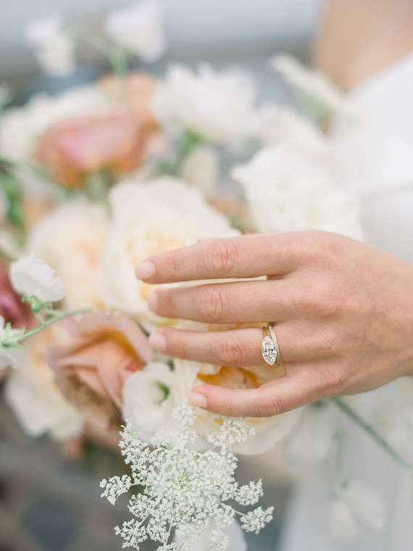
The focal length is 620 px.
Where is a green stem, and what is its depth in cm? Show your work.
Location: (53, 321)
Edges: (19, 341), (89, 308)
Size in pixels = √((89 - 19)² + (341 - 308)²) = 77 px
Physical size ≈ 3.6 cm
Depth = focal length × physical size / size in pixels = 620 × 3.6 / 77 = 29.0 cm
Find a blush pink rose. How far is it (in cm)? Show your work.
Location: (100, 368)
Edges: (90, 433), (109, 313)
Size in pixels = √((109 - 90)² + (433 - 313)²) = 121 px
Physical size ≈ 6.2 cm
Depth = focal length × physical size / size in pixels = 620 × 6.2 / 121 = 31.8 cm
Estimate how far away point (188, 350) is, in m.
0.29
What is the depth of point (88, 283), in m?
0.34
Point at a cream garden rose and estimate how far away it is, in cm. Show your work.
Location: (152, 235)
Edges: (106, 304), (185, 184)
Size in pixels = √((185 - 106)² + (304 - 184)²) = 144 px
Physical size ≈ 7.6 cm
Depth = focal length × physical size / size in pixels = 620 × 7.6 / 144 = 32.7 cm
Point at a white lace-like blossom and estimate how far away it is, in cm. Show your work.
Location: (185, 486)
Edges: (101, 484), (261, 489)
Size in pixels = √((261 - 101)² + (489 - 484)²) = 160 px
Physical size ≈ 6.8 cm
Depth = focal length × physical size / size in pixels = 620 × 6.8 / 160 = 26.4 cm
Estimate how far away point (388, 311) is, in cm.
31.3
